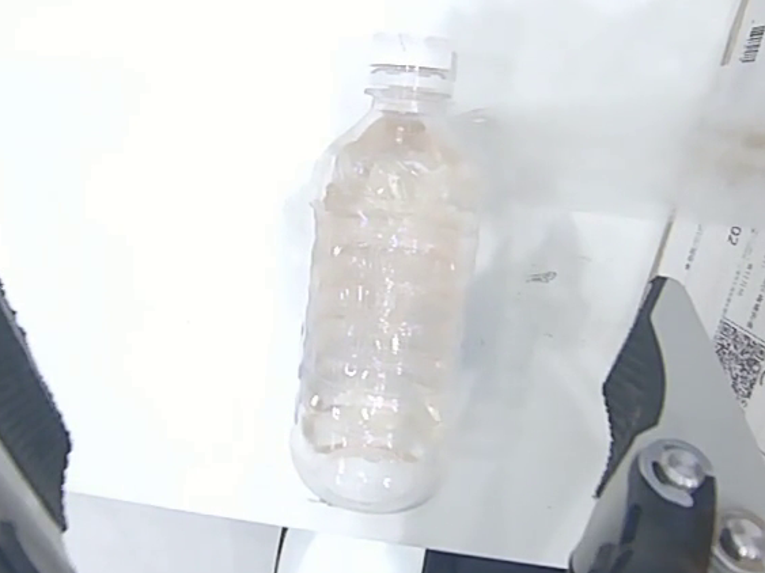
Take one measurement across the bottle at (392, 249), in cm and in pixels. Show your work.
Real span ~ 19.0 cm
Edges: (368, 510), (413, 37)
Span in the image = sqrt((413 - 368)**2 + (510 - 37)**2) = 475 px
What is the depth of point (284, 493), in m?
0.323
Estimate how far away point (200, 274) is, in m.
0.297
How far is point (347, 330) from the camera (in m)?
0.237
